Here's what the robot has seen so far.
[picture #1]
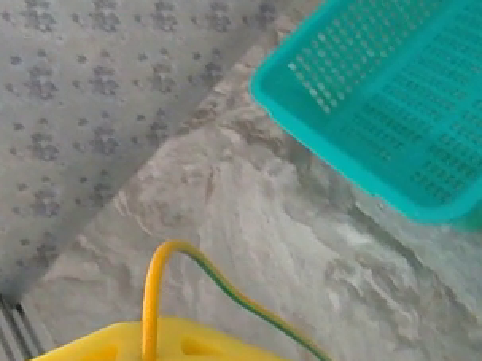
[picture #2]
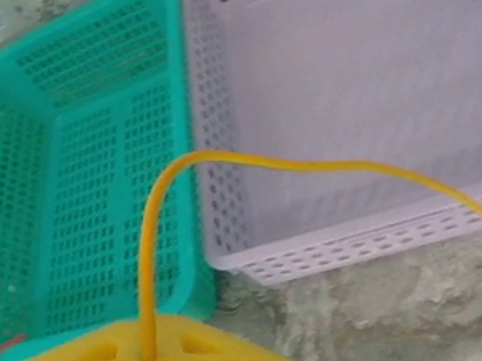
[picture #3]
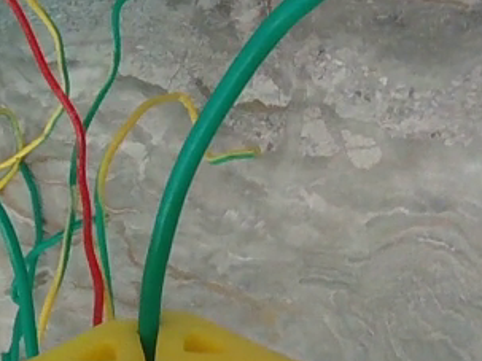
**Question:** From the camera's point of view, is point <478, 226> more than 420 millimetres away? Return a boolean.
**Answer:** false

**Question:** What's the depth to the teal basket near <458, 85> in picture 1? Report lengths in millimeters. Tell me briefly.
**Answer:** About 640 millimetres from the camera.

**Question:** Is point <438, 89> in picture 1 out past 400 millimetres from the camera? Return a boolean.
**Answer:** true

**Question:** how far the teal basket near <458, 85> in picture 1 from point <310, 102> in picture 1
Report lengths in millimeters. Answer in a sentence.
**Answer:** The distance is about 142 millimetres.

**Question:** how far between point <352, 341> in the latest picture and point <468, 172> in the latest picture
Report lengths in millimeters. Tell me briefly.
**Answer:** Around 71 millimetres, point to point.

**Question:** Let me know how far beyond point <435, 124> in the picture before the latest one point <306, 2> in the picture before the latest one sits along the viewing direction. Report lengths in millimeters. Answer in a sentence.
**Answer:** That's about 115 millimetres.

